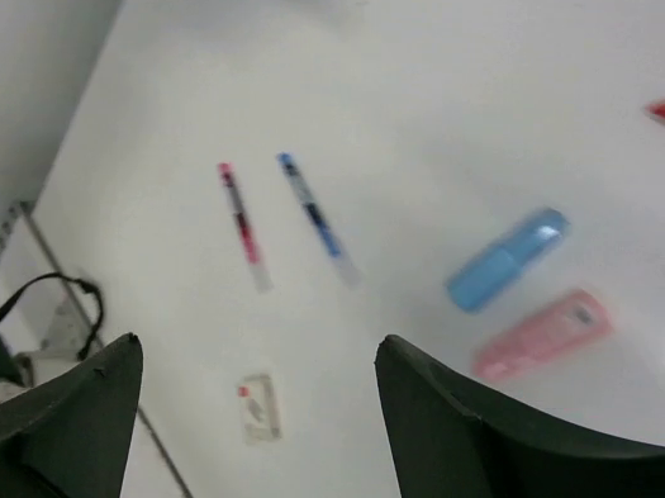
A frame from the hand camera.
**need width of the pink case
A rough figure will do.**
Approximately 1 inch.

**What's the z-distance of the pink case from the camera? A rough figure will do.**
12 inches from the camera.

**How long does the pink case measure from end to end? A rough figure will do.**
Estimated 3 inches.

